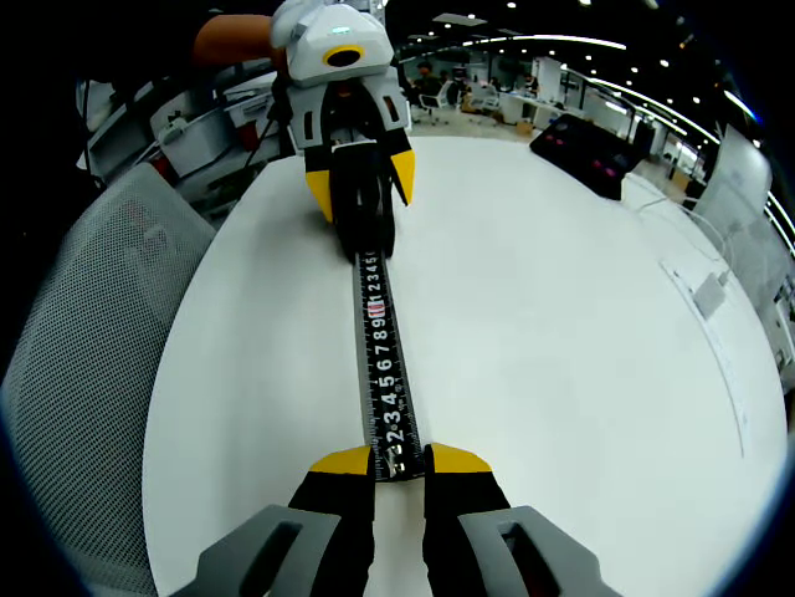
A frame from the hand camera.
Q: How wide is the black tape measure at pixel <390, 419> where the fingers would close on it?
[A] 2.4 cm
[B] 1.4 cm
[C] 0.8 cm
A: A
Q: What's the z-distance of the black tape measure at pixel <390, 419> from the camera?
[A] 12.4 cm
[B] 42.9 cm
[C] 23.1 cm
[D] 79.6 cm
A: A
